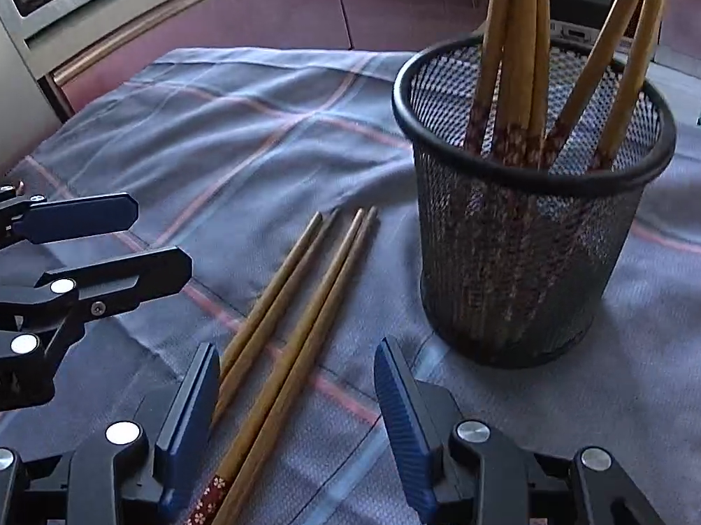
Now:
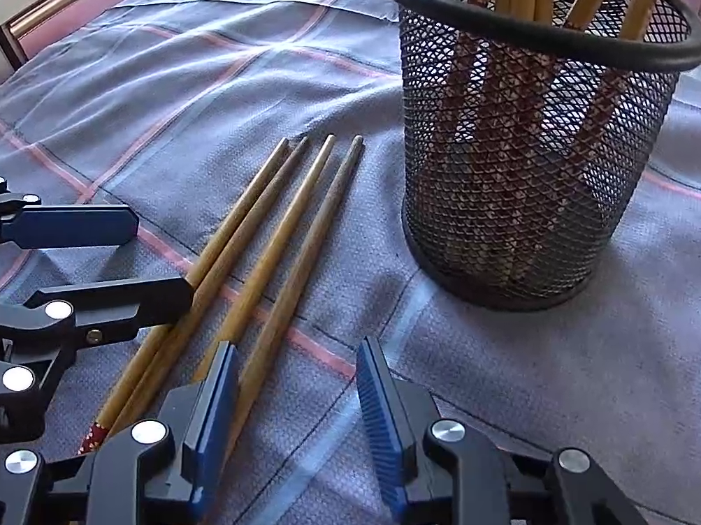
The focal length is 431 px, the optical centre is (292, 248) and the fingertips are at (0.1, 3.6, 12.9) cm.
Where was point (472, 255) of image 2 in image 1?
[475, 322]
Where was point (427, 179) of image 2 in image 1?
[439, 256]
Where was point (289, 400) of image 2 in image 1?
[322, 441]
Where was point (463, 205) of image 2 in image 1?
[469, 280]
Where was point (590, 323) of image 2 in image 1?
[579, 377]
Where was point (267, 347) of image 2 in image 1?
[303, 396]
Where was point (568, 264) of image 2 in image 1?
[558, 329]
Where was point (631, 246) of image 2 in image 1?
[621, 304]
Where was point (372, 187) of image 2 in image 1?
[395, 260]
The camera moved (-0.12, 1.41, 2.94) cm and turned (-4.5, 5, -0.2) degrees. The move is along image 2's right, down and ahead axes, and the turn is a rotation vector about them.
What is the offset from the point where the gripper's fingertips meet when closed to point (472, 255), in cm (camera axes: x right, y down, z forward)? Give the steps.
In image 1: (475, 322)
Lens distortion: too large to triangulate
Depth by eye: about 12.1 cm
Right of the camera: about 5.4 cm
Down from the camera: about 0.2 cm
Offset = (right, down, depth) - fingertips = (5.4, 0.2, 12.1) - (0.1, 3.6, 12.9) = (5.3, -3.4, -0.8) cm
Would closing now pinch that exact spot? no
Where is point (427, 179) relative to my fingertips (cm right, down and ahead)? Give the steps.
In image 1: (439, 256)
Lens distortion: too large to triangulate
Depth by eye: about 11.9 cm
Right of the camera: about 3.9 cm
Down from the camera: about -2.0 cm
Offset = (right, down, depth) - fingertips = (3.9, -2.0, 11.9) - (0.1, 3.6, 12.9) = (3.8, -5.6, -1.0) cm
Would closing now pinch that exact spot? no
